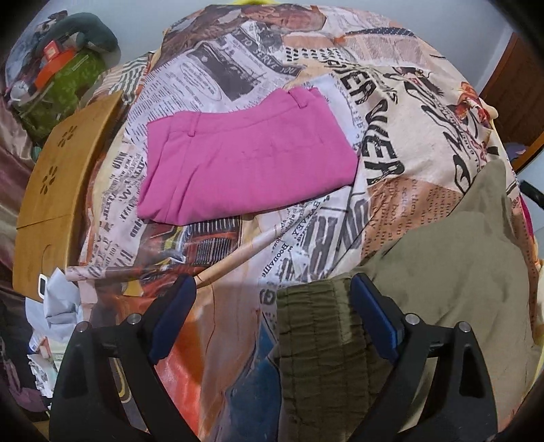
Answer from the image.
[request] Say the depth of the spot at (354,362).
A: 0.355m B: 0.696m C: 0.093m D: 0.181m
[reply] C
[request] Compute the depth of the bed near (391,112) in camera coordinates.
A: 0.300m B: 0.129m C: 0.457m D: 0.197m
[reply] D
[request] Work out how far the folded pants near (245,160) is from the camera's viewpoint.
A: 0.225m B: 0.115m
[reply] A
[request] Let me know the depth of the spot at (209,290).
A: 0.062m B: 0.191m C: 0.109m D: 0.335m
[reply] B
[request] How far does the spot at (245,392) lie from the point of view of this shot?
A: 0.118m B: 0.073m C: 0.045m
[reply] A
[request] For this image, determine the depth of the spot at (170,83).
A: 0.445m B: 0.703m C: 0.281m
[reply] C
